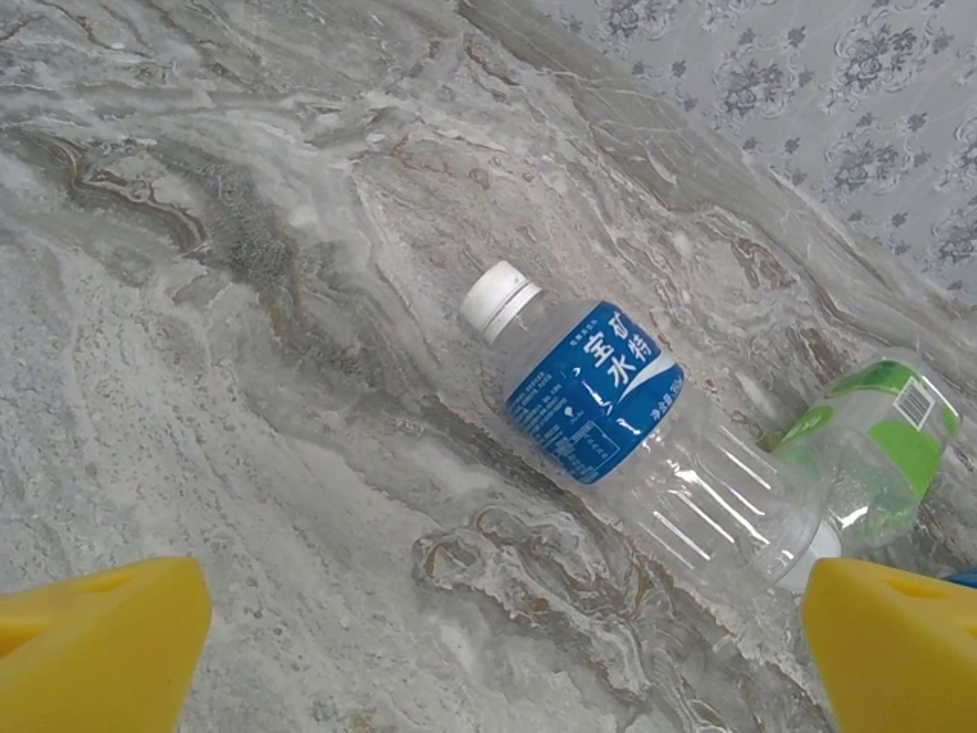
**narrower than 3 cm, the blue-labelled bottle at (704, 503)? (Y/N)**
N

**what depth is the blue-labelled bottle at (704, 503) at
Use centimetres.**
22.0 cm

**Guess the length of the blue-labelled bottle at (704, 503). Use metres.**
0.158 m

